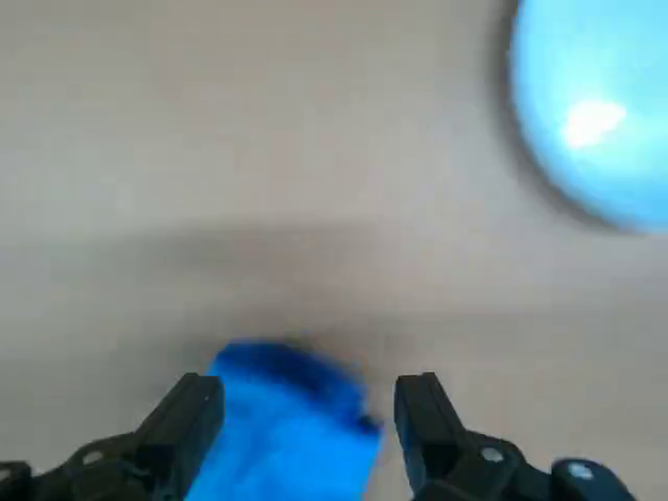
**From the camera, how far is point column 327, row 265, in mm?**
256 millimetres

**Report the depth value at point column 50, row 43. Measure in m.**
0.242 metres

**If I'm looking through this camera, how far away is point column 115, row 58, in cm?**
24.2 centimetres

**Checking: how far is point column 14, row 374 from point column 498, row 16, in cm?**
38.3 centimetres

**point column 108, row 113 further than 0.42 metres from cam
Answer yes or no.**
no

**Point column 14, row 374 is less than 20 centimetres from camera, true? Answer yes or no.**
no

